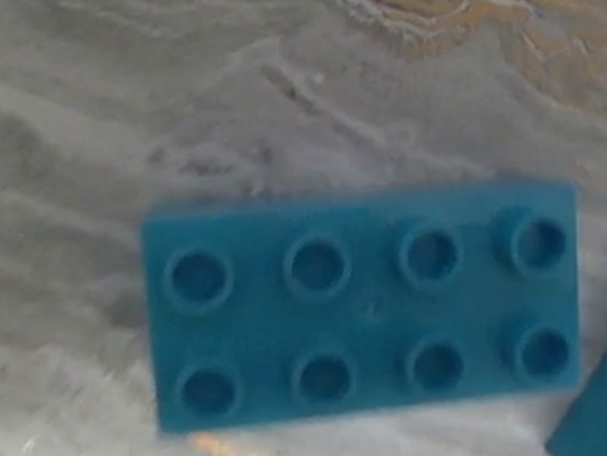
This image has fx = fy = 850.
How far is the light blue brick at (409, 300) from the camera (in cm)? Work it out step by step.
Actual size ≈ 6.3 cm
Opposite edges: (150, 325), (578, 284)
Size in pixels = sqrt((578 - 150)^2 + (325 - 284)^2) = 430 px
Distance = focal length * actual size / size in pixels = 850 * 6.3 / 430 = 12.5 cm
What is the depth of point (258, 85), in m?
0.135
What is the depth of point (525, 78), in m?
0.142
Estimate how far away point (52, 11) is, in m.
0.130
